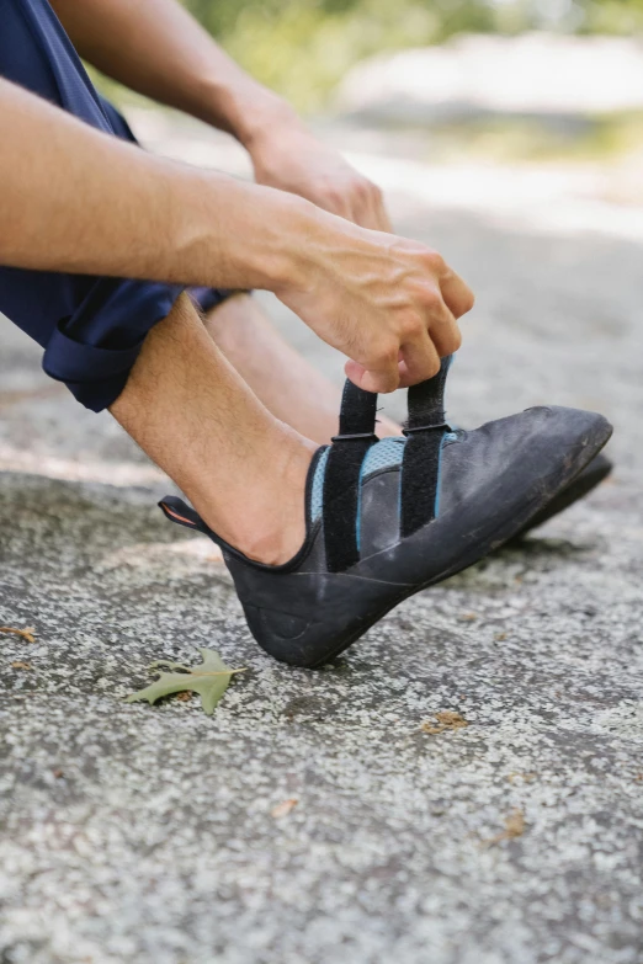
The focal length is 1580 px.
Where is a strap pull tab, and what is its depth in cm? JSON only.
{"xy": [346, 475], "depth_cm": 99.2}
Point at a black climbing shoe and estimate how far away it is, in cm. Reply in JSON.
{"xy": [400, 515], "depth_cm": 98.0}
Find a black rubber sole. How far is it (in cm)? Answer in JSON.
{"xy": [477, 549], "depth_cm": 97.1}
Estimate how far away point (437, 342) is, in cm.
96.5
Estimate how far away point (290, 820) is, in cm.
87.5
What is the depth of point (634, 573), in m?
1.284
